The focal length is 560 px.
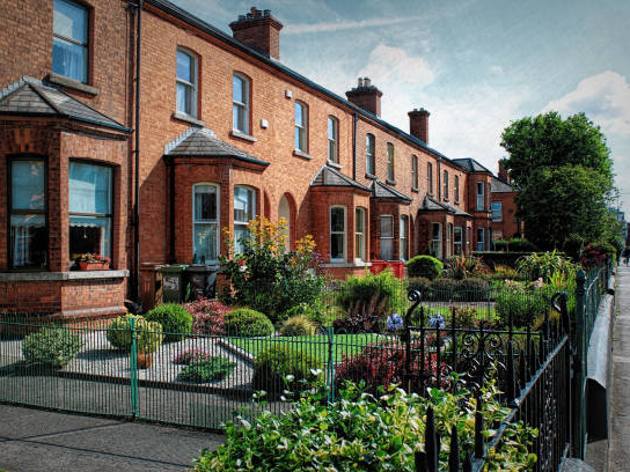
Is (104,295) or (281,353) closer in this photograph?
(281,353)

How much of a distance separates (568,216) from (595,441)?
104 feet

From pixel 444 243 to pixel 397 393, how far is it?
101ft

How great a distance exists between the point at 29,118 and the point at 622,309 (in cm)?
1581

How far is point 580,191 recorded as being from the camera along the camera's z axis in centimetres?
3422

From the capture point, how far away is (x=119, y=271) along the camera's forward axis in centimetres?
1203

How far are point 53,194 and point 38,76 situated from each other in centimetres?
262

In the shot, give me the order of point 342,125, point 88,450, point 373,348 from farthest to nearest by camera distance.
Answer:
point 342,125, point 373,348, point 88,450

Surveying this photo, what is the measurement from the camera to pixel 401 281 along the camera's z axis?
15.2 m

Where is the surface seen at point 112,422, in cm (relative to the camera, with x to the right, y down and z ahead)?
(-243, 225, 670)

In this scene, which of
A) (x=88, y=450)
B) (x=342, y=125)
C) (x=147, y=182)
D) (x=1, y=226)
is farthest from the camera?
(x=342, y=125)

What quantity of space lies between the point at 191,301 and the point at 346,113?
13748 mm

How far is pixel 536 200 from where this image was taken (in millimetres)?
36555

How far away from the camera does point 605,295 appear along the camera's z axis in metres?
13.9

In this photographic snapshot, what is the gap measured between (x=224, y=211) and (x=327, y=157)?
8952mm

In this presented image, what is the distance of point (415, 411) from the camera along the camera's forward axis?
2.78m

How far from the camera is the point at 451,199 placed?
1549 inches

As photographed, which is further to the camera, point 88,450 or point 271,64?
point 271,64

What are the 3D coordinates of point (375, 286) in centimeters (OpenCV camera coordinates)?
(152, 126, 1408)

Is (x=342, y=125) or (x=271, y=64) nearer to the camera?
(x=271, y=64)

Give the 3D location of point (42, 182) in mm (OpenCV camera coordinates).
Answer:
(-5349, -1056, 10878)

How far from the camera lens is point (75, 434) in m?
6.19

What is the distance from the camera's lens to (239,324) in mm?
10678
